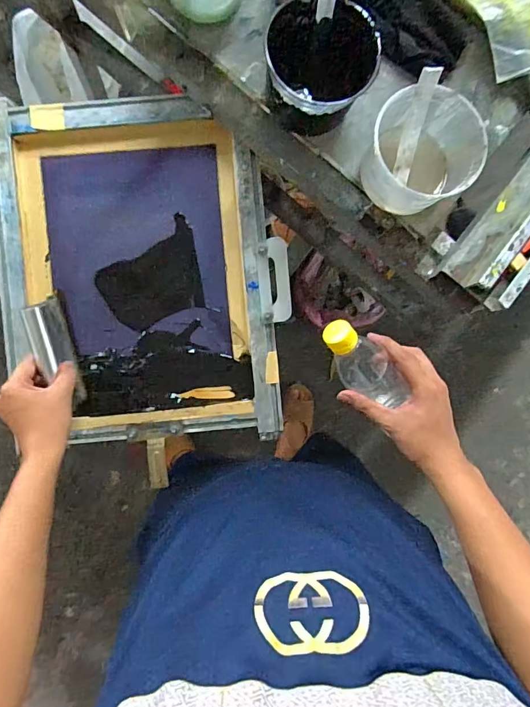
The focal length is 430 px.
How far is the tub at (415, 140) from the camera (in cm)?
51.4
